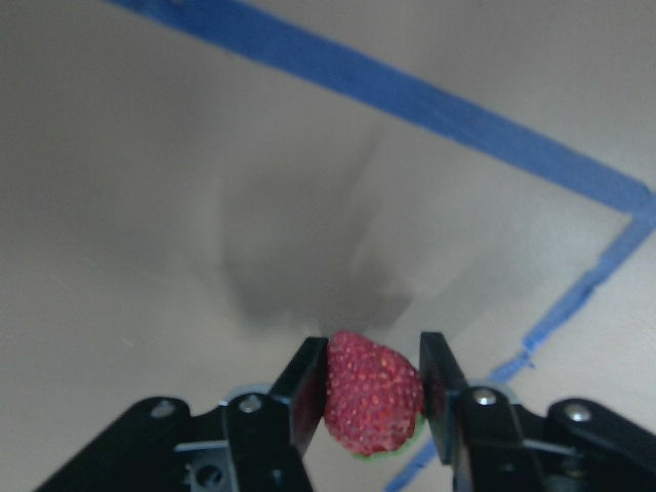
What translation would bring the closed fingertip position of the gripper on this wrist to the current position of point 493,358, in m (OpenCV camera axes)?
(0.046, 0.003, 0.015)

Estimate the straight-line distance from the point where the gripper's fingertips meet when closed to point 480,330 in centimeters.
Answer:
3.9

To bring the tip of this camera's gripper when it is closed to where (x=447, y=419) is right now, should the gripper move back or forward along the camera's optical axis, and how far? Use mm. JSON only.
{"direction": "back", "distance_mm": 42}

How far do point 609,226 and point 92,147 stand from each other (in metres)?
0.141

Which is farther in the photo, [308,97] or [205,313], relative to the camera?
[205,313]

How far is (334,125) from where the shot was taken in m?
0.113

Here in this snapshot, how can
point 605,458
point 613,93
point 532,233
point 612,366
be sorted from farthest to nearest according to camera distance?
point 612,366 > point 532,233 > point 613,93 > point 605,458

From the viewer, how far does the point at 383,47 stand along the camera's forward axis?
103 millimetres

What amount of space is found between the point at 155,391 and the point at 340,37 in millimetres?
133

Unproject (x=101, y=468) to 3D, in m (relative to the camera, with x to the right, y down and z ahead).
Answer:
(-0.043, 0.041, 0.088)

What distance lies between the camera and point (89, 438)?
0.182 m

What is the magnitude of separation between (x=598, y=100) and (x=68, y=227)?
0.136 m

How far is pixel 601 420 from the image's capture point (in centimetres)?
10.2

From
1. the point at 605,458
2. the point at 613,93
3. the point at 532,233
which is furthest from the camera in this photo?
the point at 532,233

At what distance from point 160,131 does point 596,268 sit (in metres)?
0.133

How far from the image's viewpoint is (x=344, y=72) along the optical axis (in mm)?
105

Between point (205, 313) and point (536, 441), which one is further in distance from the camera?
point (205, 313)

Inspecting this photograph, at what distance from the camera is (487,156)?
0.122 meters

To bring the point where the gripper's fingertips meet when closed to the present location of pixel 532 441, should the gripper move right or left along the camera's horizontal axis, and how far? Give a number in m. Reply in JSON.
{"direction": "right", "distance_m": 0.031}

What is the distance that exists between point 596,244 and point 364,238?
2.80 inches

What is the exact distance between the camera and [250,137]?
113mm

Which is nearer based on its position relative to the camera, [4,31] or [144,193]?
[4,31]

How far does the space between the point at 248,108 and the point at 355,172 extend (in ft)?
0.100

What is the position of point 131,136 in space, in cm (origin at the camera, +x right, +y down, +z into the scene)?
(-4.7, -2.5, 11.0)

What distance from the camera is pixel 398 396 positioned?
5.56 inches

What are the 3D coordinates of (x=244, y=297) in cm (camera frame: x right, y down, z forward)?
(-2.8, 1.6, 14.5)

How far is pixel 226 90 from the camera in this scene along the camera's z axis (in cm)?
10.6
